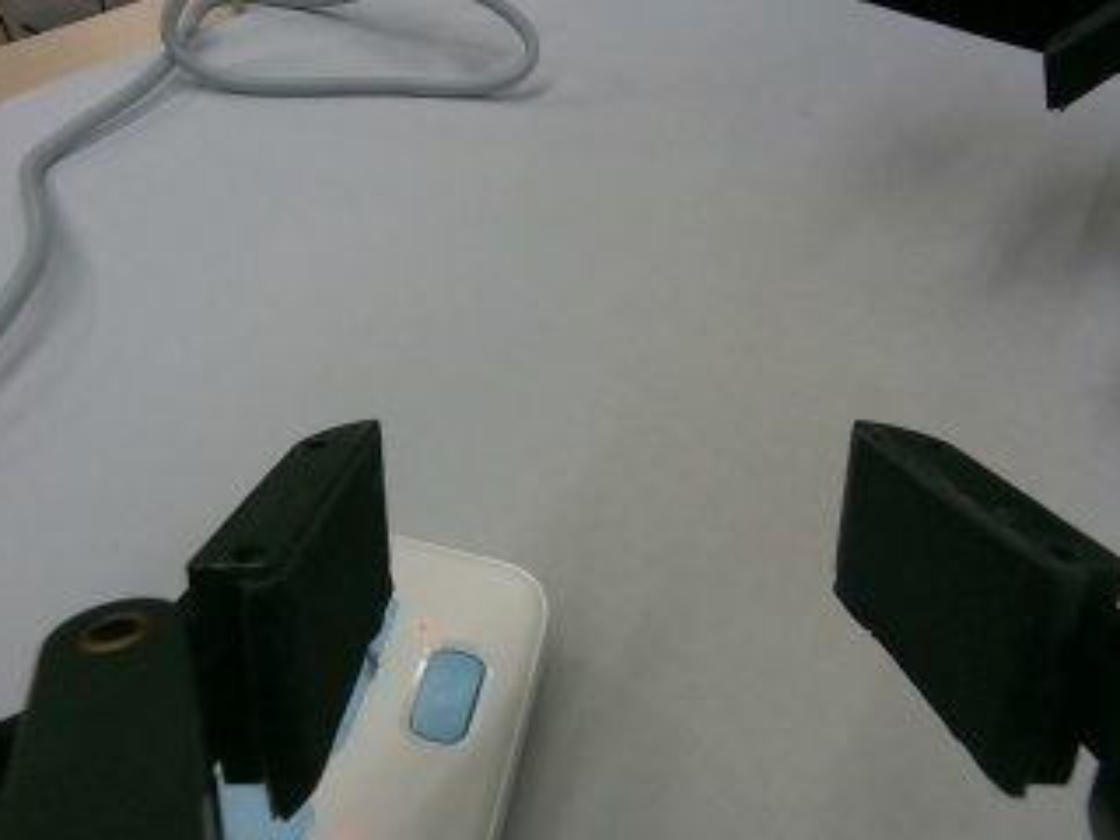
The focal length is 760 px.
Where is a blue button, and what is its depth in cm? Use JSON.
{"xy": [446, 694], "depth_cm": 15.3}
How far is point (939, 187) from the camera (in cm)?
34.8
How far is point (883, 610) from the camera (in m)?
0.092
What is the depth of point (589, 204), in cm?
31.7
